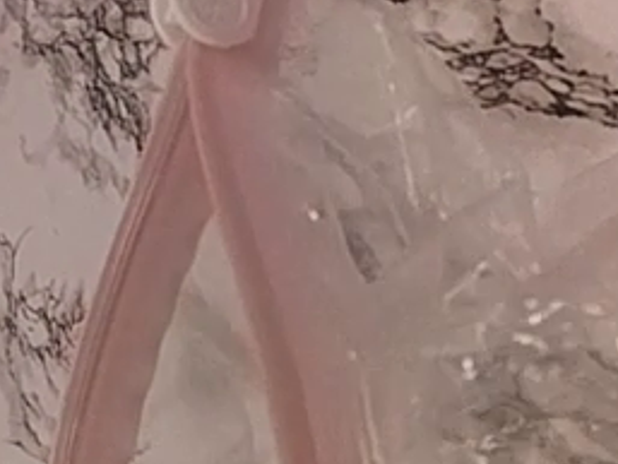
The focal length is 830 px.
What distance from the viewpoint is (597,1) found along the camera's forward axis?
0.228m

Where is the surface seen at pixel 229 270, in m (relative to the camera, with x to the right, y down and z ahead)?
(-0.028, 0.014, 0.294)

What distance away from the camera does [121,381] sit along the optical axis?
1.044ft

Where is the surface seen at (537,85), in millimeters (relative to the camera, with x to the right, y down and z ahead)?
(67, -43, 235)

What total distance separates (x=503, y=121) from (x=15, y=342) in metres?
0.252

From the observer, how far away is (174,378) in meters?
0.300

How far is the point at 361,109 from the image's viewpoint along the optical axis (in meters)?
0.270

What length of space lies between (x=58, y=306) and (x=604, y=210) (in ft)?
0.795

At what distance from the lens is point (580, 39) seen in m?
0.229

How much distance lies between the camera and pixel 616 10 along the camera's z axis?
0.734ft

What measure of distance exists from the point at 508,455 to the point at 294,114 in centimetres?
13.6

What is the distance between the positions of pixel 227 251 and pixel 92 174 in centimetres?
10.4

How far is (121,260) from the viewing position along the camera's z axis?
333mm

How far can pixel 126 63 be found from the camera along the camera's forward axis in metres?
0.369

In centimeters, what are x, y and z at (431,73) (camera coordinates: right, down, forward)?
(3.9, -5.1, 25.9)

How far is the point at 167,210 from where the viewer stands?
1.068ft

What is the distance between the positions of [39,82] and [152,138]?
0.374ft

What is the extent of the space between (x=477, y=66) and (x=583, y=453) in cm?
12.0
